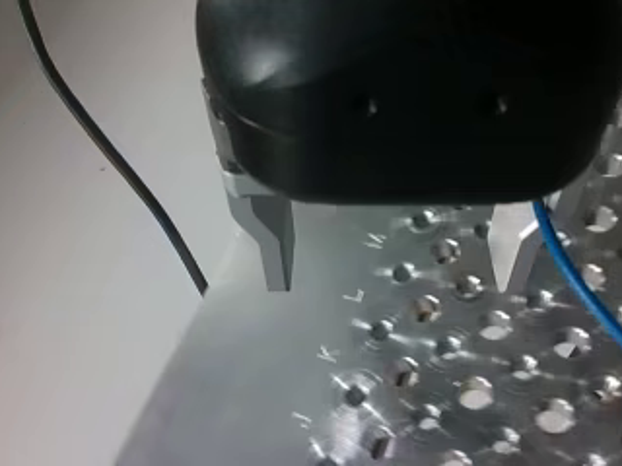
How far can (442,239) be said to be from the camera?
0.180 metres

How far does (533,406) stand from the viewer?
145mm

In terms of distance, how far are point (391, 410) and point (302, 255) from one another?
0.060 metres

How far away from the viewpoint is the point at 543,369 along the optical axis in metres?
0.150

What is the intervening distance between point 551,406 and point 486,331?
26 mm

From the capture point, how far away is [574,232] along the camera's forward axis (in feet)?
0.551

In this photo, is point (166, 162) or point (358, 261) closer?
point (358, 261)

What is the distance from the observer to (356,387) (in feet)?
0.533

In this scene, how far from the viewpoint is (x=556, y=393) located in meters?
0.145

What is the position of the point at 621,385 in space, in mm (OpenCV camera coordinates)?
(77, 38, 142)

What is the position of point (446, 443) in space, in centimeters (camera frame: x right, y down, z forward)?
(3.4, 5.4, 14.7)

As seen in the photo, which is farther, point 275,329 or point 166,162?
point 166,162

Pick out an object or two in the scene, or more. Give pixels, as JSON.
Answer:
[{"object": "blue cable", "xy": [615, 323]}]

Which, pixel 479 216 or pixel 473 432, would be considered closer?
pixel 473 432

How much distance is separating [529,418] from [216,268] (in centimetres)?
11.0

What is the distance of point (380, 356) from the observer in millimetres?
166

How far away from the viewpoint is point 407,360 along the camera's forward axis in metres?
0.162

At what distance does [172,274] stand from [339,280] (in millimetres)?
63
